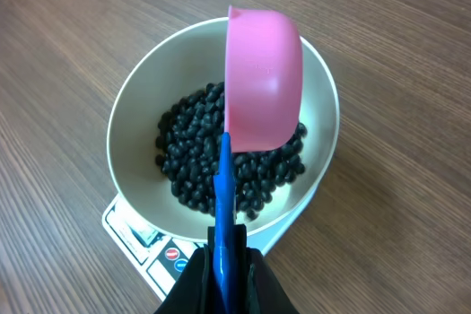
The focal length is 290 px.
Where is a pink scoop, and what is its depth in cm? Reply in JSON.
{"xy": [263, 74], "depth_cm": 13.2}
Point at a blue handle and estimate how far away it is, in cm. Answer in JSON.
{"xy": [223, 257], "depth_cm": 7.8}
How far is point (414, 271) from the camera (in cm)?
22.9
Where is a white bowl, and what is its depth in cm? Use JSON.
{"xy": [181, 65], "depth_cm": 25.3}
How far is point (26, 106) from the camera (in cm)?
41.2
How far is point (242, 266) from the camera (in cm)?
8.2
